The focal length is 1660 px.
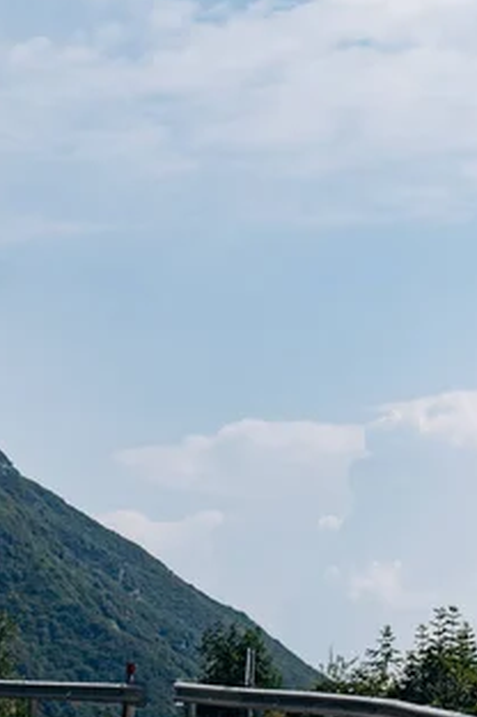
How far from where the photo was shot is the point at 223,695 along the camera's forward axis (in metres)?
32.5

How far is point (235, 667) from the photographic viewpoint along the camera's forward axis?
5187 centimetres

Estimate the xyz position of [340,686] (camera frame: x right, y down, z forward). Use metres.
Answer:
(2.12, 6.83, 34.48)

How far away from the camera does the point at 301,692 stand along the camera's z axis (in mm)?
29823

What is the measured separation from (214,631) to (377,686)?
22.0 m

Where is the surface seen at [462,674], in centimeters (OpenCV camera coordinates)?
(413, 586, 3078)

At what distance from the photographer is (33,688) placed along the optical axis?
122 feet

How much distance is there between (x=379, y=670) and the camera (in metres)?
33.5

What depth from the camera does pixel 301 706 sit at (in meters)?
29.1

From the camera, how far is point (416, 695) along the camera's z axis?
31210mm

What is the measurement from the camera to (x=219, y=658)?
2070 inches

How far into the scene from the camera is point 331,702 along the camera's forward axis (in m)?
28.1

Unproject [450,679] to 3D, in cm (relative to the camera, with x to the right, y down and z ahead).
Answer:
(395, 598, 3095)
